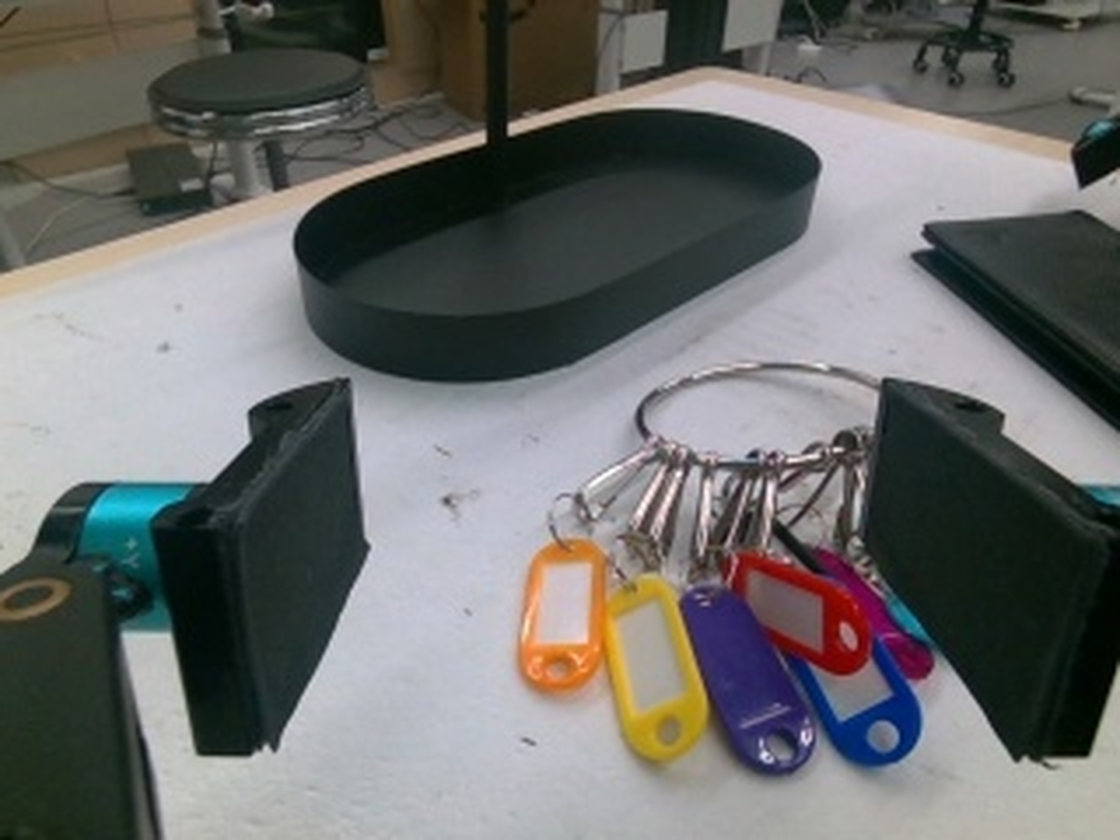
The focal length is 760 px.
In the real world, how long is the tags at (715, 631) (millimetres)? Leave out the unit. 48
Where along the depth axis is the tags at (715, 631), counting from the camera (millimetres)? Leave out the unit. 193
